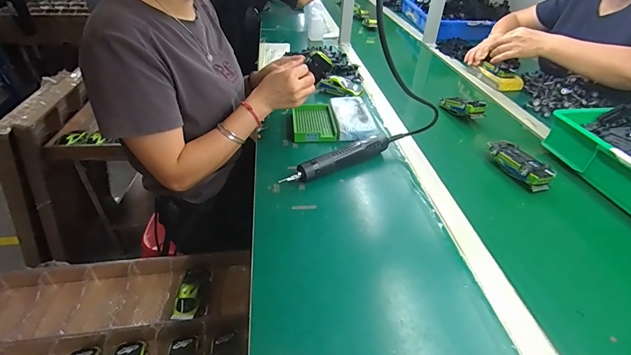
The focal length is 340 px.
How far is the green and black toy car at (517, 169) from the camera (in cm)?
65.1
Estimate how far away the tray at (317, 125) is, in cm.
76.9
